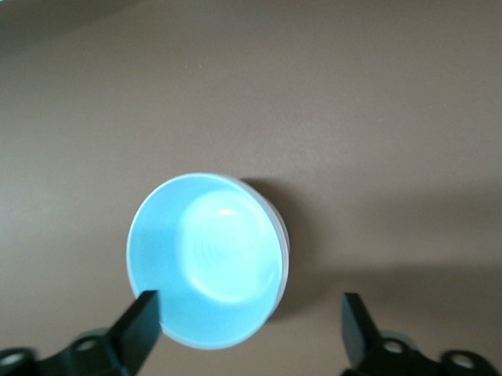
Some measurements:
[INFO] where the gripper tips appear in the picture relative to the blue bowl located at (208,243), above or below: below
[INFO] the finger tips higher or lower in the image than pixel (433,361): higher
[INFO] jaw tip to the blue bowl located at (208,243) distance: 0.11 m
